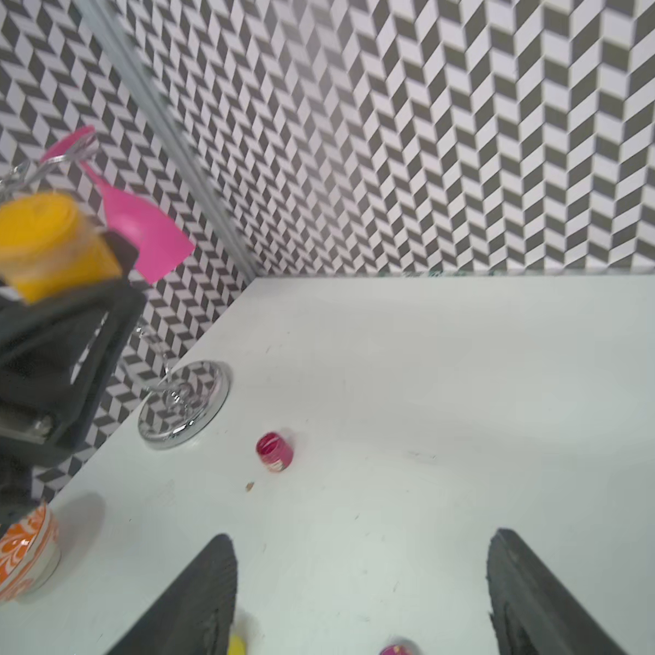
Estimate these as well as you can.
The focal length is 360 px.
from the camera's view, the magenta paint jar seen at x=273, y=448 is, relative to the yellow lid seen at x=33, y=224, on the right.
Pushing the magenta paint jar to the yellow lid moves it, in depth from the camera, closer
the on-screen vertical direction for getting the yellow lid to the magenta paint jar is down
